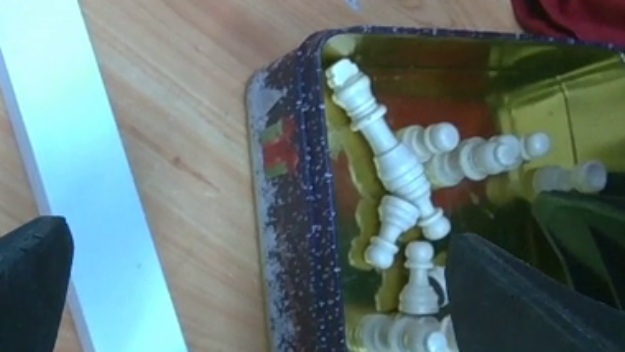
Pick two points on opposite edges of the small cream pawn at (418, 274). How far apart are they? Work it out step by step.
Actual span ≈ 2.8 cm
Edge pixels: (418, 240), (418, 314)
Span in the image = 314 − 240 = 74 px
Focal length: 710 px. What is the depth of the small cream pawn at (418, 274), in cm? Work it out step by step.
Depth = focal length × actual span ÷ span in the image = 710 × 2.8 ÷ 74 = 26.9 cm
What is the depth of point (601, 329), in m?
0.091
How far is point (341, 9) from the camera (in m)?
0.306
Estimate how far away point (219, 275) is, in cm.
26.4
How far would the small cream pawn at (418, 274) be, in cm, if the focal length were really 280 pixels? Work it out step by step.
Depth = focal length × actual span ÷ span in the image = 280 × 2.8 ÷ 74 = 10.6 cm
